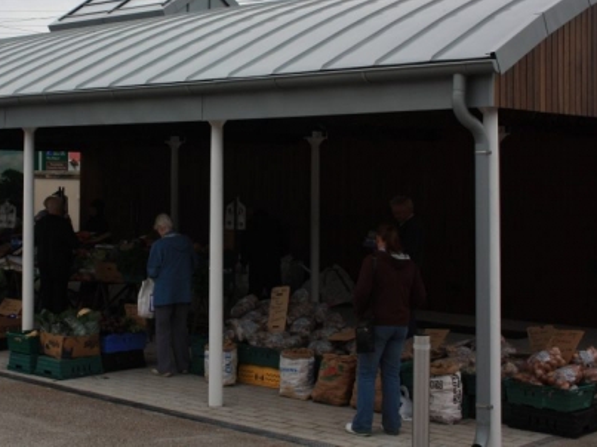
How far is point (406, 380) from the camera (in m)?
8.883
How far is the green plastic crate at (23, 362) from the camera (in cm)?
1089.8
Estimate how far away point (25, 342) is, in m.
10.875
